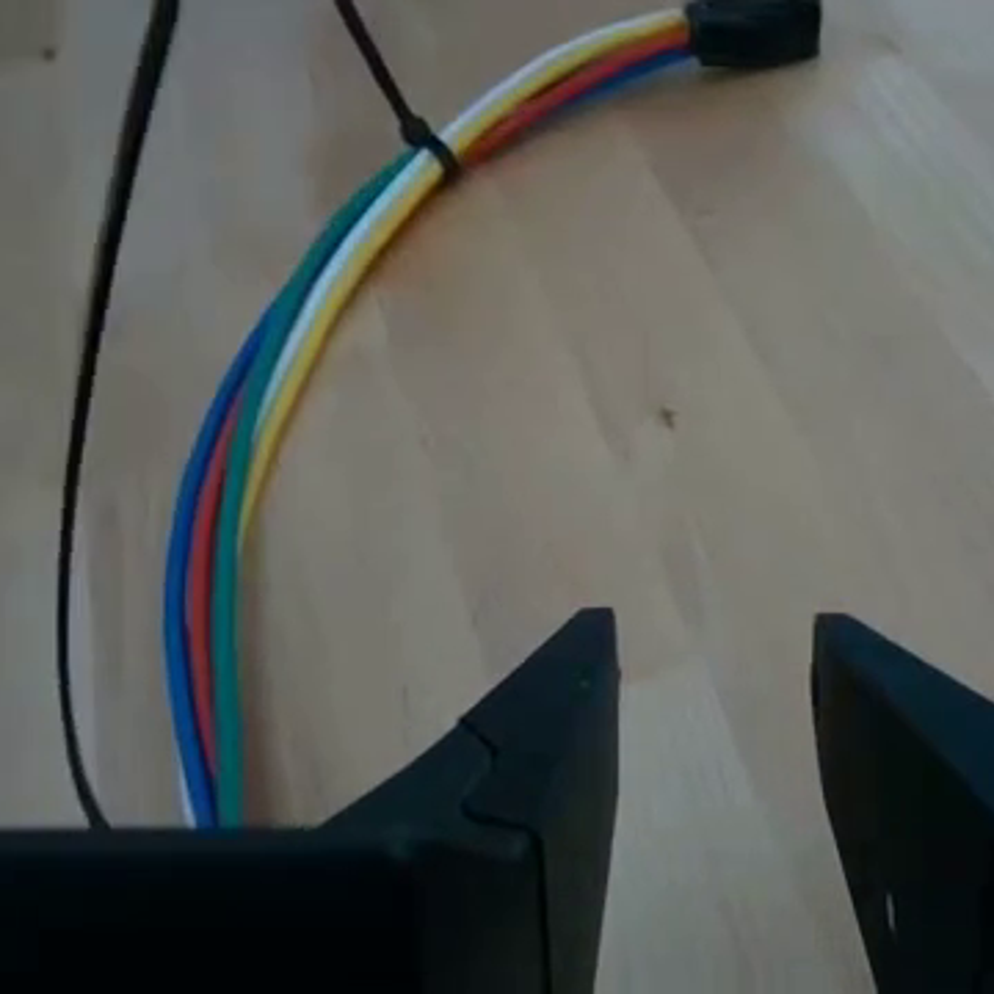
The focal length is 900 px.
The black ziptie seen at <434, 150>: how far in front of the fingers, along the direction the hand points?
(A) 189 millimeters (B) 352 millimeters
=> (A) 189 millimeters
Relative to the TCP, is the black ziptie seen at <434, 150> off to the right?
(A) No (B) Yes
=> (A) No
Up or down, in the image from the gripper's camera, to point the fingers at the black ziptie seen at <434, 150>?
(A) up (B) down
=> (A) up
